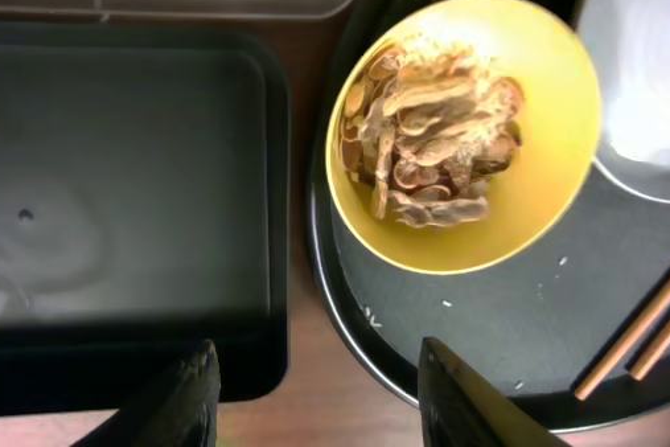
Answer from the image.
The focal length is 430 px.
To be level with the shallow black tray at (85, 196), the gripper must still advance 12.8 centimetres.
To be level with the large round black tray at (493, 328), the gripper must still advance 14.8 centimetres.
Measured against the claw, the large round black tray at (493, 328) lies right.
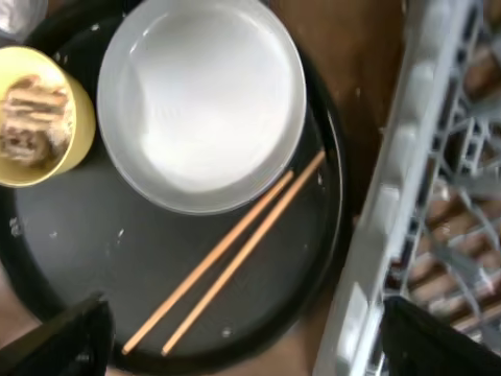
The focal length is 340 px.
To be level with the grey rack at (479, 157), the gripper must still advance 17.4 centimetres.
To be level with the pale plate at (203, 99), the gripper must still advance 23.3 centimetres.
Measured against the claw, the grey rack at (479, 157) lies right.
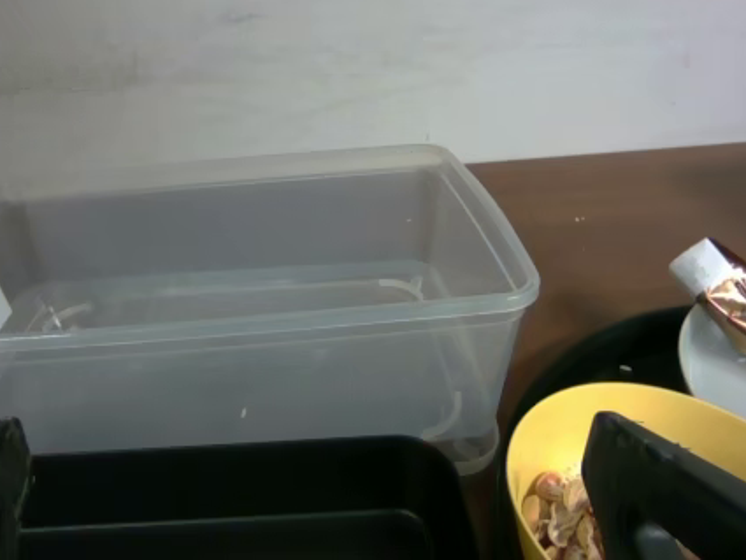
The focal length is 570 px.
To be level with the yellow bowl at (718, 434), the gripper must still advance 11.0 centimetres.
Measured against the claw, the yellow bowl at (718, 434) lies right.
